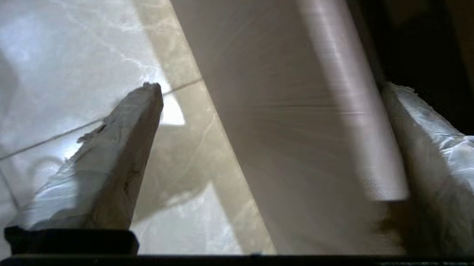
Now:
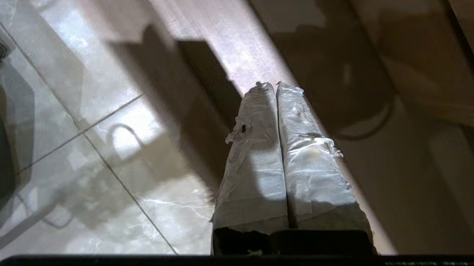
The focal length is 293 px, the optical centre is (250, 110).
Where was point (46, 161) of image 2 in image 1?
out of view
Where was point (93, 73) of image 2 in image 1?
[28, 92]
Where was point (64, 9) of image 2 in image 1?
[10, 13]
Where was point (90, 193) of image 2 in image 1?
out of view
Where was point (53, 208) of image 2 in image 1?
out of view
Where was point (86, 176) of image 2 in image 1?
out of view
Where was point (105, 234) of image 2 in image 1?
out of view
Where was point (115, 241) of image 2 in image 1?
out of view
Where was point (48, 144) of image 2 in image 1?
out of view
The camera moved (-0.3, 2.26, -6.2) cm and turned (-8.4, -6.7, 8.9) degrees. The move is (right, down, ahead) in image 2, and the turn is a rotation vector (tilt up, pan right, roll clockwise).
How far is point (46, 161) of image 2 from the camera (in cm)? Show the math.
Same point in image 1: out of view, so can't triangulate
Depth ≈ 56.1 cm
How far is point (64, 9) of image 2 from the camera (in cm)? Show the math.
Same point in image 1: (10, 13)
Lens distortion: small
Corrected for the turn = (10, 13) rotated by (8.4, 6.7, -8.9) degrees = (38, 9)
Disparity in x = 38 − 64 = -26 px
Pixels from centre = 38 − 250 = -212 px
Depth = (focal length × move right − pixels from centre × move ahead) ÷ disparity = (293 × (-0.3) − (-212) × (-6.2)) ÷ (-26) = (-87.9 − 1314.4) ÷ (-26) = -1402.3 ÷ (-26) = 53.9 cm
